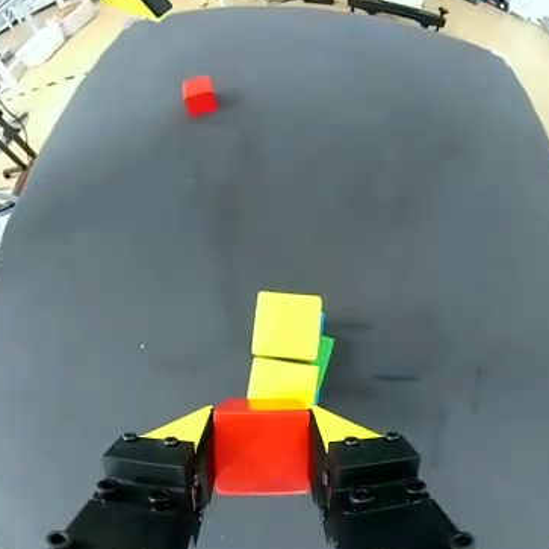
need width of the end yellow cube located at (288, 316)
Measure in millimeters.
Roughly 30mm.

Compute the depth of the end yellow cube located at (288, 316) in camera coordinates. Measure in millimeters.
Roughly 147mm.

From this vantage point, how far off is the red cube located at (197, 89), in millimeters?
Roughly 266mm.

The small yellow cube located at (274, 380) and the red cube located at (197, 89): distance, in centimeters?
Roughly 28.5cm.

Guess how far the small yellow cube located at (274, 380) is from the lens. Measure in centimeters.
Roughly 14.0cm.

